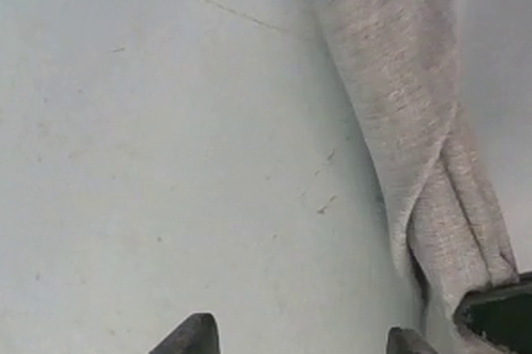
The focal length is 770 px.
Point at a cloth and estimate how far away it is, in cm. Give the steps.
Pixel: (386, 8)
Endpoints: (386, 215), (492, 188)
Size in the image = sqrt((492 - 386)^2 + (215 - 188)^2) = 109 px
Actual size ≈ 4.3 cm
Distance from the camera = focal length * actual size / size in the image = 770 * 4.3 / 109 = 30.4 cm
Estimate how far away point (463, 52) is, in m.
0.340
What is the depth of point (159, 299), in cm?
28.3
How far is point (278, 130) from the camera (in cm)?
29.6
